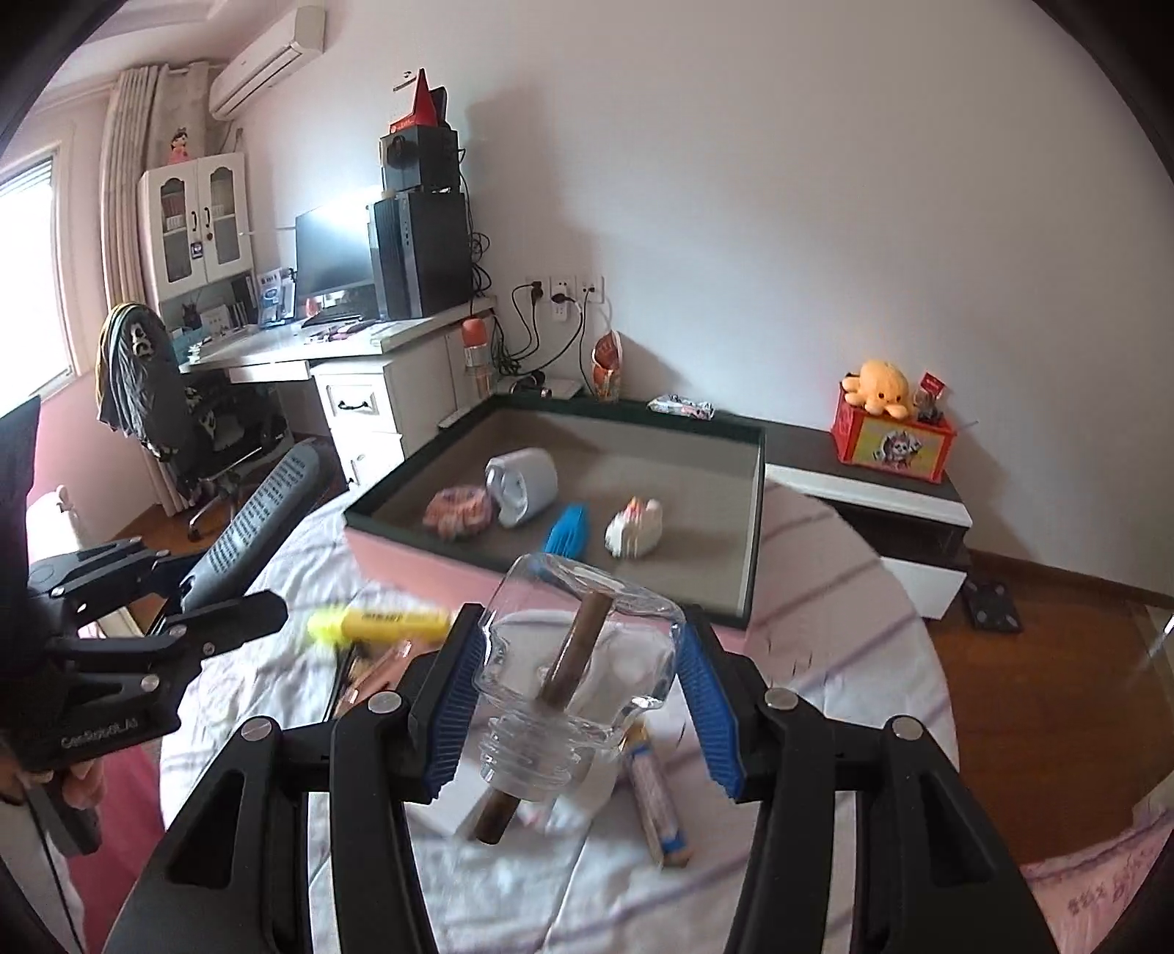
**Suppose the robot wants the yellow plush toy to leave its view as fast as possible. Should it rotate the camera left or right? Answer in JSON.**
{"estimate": "left"}

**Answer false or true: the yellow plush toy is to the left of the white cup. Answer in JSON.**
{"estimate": "false"}

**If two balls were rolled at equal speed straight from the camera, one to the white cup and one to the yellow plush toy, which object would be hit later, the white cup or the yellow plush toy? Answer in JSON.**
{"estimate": "the yellow plush toy"}

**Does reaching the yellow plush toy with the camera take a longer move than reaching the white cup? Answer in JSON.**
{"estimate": "yes"}

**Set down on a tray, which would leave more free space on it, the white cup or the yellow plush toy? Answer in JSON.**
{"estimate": "the white cup"}

